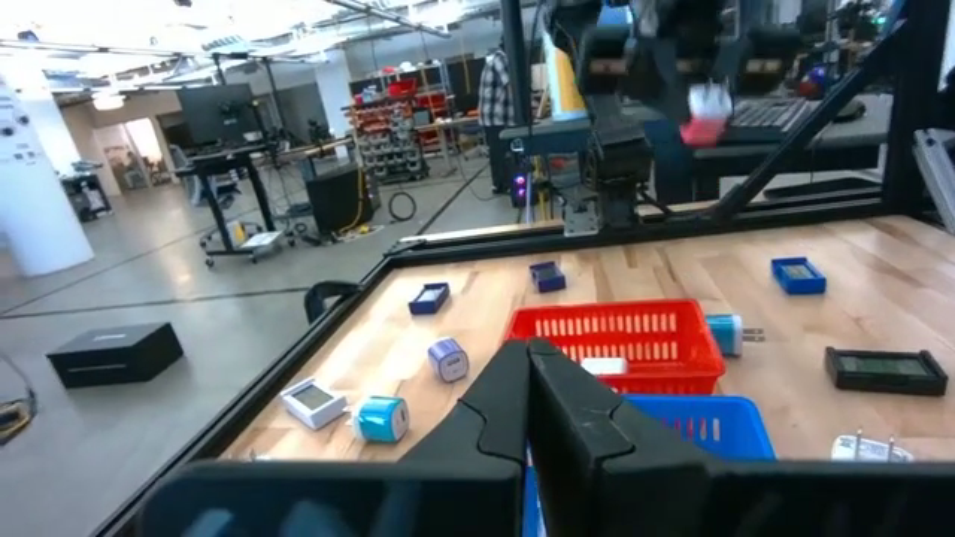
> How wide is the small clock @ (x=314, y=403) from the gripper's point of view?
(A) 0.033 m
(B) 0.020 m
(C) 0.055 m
(A)
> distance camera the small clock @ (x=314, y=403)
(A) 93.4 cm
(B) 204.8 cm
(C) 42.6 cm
(C)
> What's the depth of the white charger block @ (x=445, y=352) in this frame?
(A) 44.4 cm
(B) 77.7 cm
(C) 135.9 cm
(A)
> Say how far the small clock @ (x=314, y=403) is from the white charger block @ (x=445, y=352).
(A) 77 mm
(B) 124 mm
(B)
